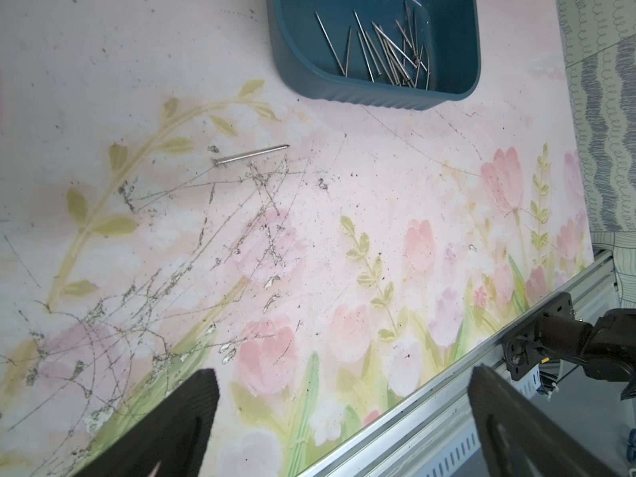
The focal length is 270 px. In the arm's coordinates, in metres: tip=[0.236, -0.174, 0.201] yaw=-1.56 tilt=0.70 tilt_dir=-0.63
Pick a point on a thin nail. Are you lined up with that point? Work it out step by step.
Thin nail: at (330, 46)
Where the gripper would land if lowered vertically: (257, 300)
Error right in the image ≈ 0.072 m
Error up in the image ≈ 0.258 m
Image right, in the arm's axes = (cos(yaw), sin(yaw)) = (cos(-1.56), sin(-1.56)) = (0.011, -1.000)
Image up, in the arm's axes = (-sin(yaw), cos(yaw)) = (1.000, 0.011)
Move = error right × image right + error up × image up = 0.072 × (0.011, -1.000) + 0.258 × (1.000, 0.011) = (0.259, -0.069) m
Target = tip + move = (0.236, -0.174) + (0.259, -0.069) = (0.495, -0.243) m
Distance to move = √(0.259² + (-0.069)²) = 0.268 m
Lined up (within 0.02 m)? 0.268 ≥ 0.02, so no
